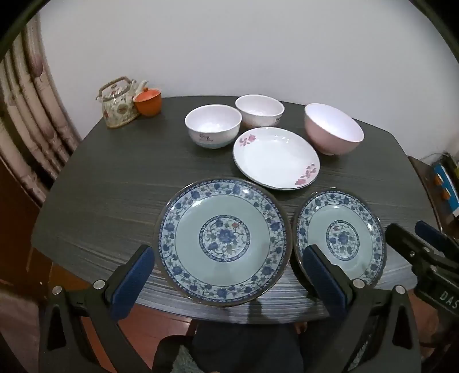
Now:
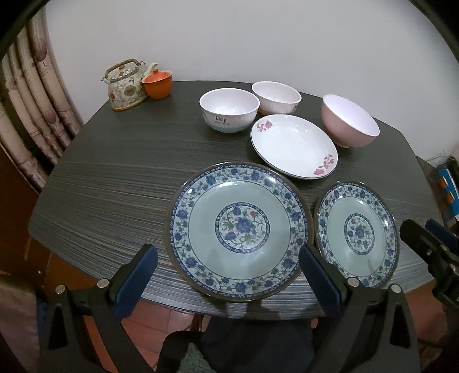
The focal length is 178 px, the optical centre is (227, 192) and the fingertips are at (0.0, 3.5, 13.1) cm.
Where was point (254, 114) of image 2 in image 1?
[237, 129]
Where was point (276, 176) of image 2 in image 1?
[257, 189]
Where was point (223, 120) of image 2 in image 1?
[206, 137]
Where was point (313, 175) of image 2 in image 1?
[295, 185]
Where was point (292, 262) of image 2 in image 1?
[270, 270]
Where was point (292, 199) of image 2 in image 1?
[271, 210]
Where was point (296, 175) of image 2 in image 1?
[276, 187]
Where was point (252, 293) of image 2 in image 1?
[232, 298]
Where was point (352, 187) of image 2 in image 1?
[335, 195]
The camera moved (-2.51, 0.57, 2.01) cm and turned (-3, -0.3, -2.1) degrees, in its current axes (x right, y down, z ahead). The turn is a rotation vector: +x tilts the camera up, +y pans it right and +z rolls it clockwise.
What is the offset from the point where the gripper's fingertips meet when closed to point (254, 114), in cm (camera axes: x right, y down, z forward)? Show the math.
Match in image 1: (237, 129)
Lens distortion: too large to triangulate
Estimated depth ≈ 29.1 cm
Right of the camera ≈ 4.9 cm
Down from the camera ≈ -13.9 cm
From the fingertips = (right, down, depth) - fingertips = (4.9, -13.9, 29.1) - (0.0, 3.5, 13.1) = (4.9, -17.4, 16.0) cm
Would closing now pinch that exact spot? no
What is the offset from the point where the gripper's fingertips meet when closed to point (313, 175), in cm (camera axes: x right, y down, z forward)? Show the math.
Match in image 1: (295, 185)
Lens distortion: too large to triangulate
Estimated depth ≈ 26.9 cm
Right of the camera ≈ 14.3 cm
Down from the camera ≈ -2.9 cm
From the fingertips = (right, down, depth) - fingertips = (14.3, -2.9, 26.9) - (0.0, 3.5, 13.1) = (14.3, -6.4, 13.8) cm
Would closing now pinch that exact spot? no
